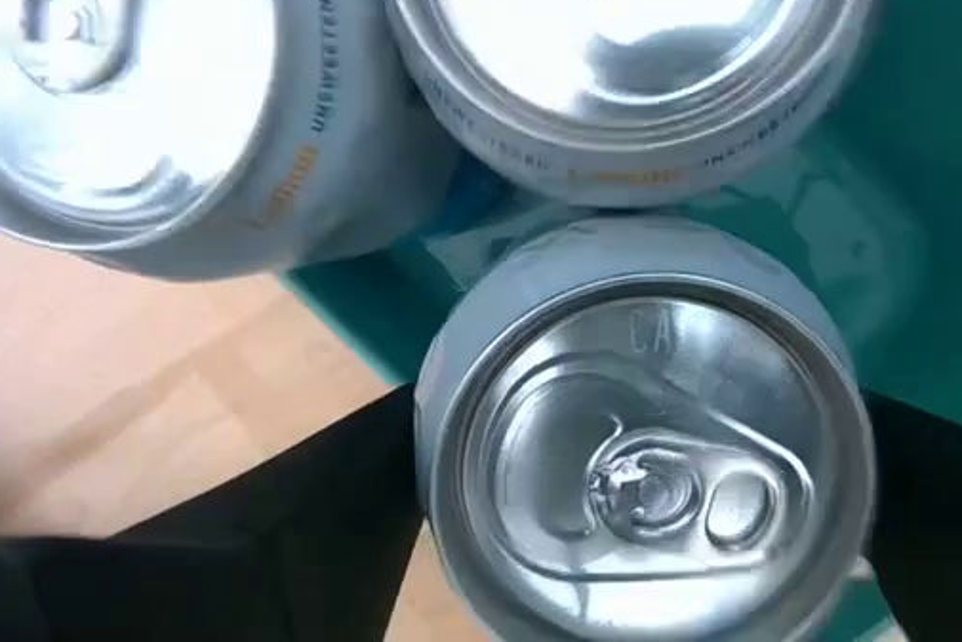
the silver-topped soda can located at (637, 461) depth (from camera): 7.4 cm
